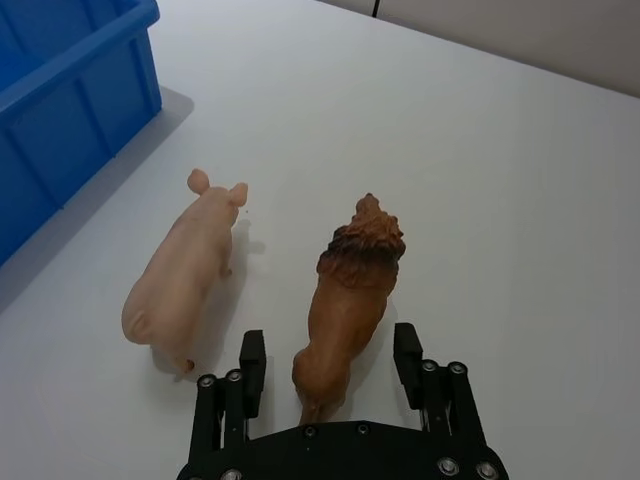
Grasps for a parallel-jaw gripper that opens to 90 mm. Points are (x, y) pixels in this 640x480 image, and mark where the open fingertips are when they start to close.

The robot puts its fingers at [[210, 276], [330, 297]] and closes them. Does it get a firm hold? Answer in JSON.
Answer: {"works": false, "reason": "finger_hits_object"}

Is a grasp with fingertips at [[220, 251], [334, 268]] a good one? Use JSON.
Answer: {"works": false, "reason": "finger_hits_object"}

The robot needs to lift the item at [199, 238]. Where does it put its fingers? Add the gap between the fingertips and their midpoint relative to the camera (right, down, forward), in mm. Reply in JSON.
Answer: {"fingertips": [[134, 252], [268, 297]], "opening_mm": 70, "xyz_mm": [-56, 16, 188]}

